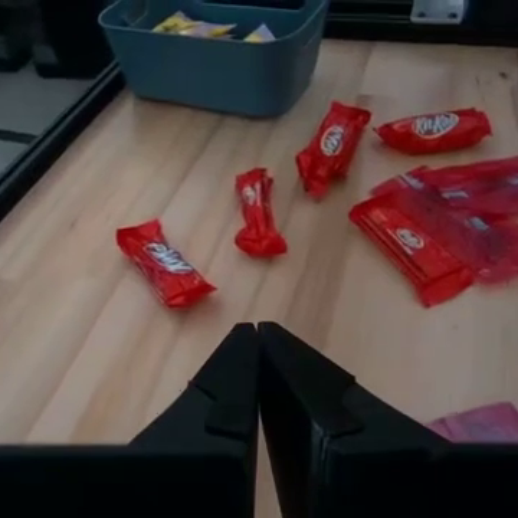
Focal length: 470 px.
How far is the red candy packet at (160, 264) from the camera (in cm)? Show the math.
Physical span ≈ 2.6 cm
Edges: (146, 276), (176, 251)
Span in the image = √((176 - 146)² + (276 - 251)²) = 39 px
Distance from the camera = focal length · physical span / span in the image = 470 · 2.6 / 39 = 31.3 cm
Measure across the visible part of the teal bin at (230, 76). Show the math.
Physical span ≈ 19.1 cm
Edges: (117, 58), (315, 58)
Span in the image = 315 - 117 = 198 px
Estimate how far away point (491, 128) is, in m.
0.39
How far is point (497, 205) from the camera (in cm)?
32.0
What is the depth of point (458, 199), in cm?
32.8
